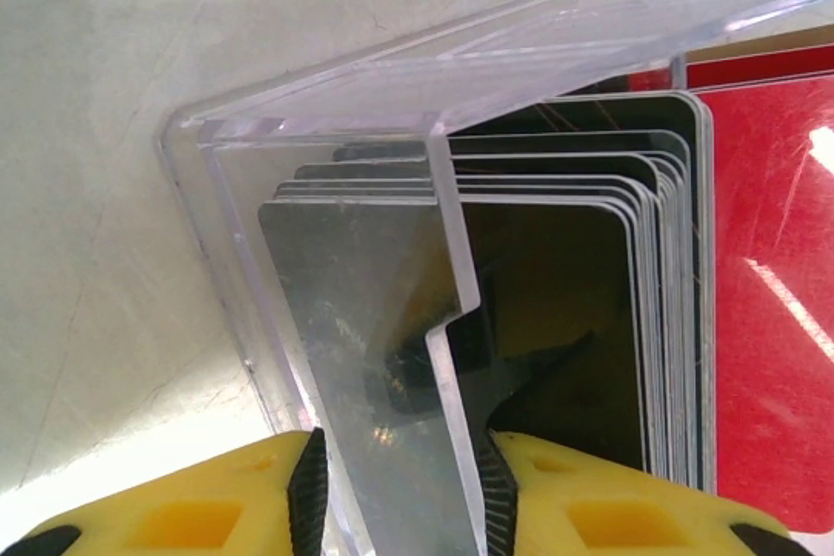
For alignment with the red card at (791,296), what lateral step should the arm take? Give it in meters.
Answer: Right: 0.06 m
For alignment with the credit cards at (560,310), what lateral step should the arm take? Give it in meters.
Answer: Right: 0.02 m
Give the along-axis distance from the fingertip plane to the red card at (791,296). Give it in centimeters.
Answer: 1 cm
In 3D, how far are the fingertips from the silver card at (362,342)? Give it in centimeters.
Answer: 2 cm
